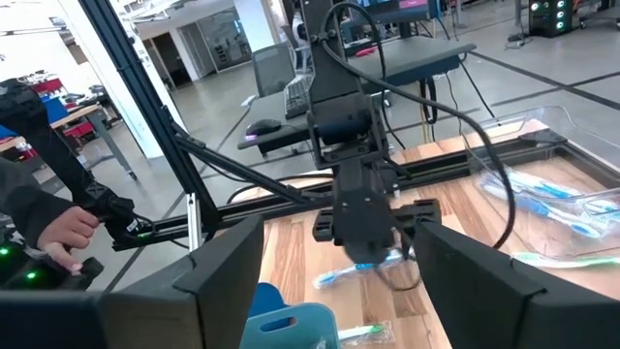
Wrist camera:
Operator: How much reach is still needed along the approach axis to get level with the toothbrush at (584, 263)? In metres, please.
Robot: 0.232
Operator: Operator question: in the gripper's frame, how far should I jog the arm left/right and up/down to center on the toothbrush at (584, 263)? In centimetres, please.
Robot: right 33.3 and down 18.5
